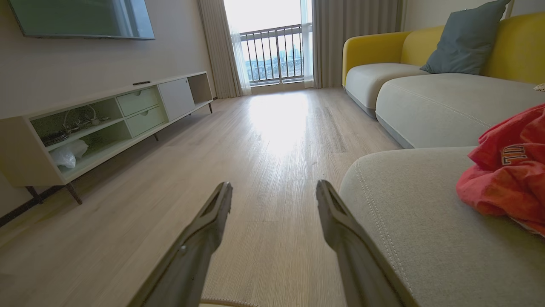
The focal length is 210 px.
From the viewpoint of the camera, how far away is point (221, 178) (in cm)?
117.7

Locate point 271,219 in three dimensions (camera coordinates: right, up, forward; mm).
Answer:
(-2, -260, 839)

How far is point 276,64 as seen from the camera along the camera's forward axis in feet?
11.39

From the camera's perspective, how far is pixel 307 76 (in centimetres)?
345.0

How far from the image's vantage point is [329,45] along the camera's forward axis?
124.82 inches

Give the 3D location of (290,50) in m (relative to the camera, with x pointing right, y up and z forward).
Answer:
(0.300, 1.644, 3.385)

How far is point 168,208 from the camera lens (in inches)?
39.23

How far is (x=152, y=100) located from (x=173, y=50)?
1.17 metres

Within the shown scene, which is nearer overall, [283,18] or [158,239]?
[158,239]

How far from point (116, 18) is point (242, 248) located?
2041 mm

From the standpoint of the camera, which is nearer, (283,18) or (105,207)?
(105,207)

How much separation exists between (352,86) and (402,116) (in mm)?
1205

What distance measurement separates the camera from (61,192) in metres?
1.27

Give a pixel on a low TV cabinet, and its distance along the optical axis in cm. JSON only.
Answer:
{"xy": [106, 119], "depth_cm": 133.9}

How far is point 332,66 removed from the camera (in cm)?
327.2

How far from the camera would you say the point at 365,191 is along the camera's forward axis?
1.314ft

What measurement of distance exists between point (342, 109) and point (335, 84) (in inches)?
59.43

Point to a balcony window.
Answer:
[274, 51]

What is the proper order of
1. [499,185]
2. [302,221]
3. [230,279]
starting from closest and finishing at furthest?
[499,185], [230,279], [302,221]

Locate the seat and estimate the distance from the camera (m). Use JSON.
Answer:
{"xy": [408, 205], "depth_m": 0.319}
